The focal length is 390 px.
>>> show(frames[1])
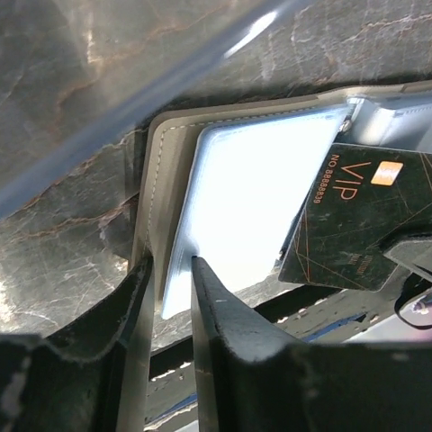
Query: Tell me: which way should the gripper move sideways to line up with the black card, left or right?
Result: right
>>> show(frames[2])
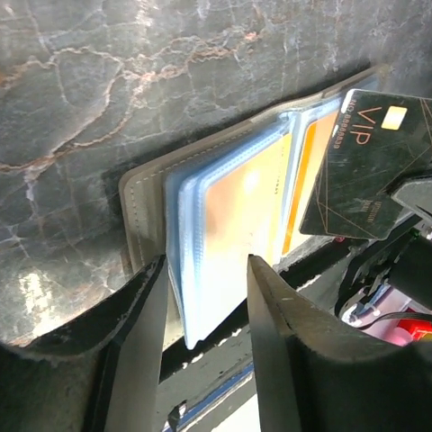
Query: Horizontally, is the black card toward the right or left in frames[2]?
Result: right
